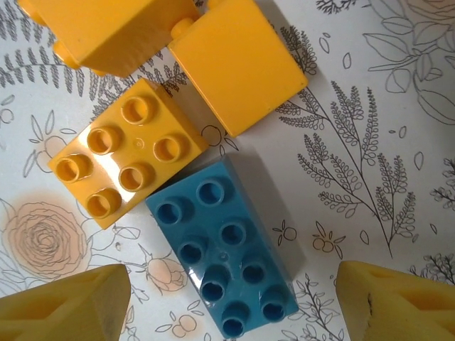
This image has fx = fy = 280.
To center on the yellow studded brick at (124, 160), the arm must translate left.
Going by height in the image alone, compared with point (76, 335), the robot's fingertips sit higher.
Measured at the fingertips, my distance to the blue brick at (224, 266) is 0.7 cm.
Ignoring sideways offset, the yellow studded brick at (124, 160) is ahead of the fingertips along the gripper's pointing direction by 1.9 cm.
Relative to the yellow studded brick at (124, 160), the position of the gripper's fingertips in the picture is lower.
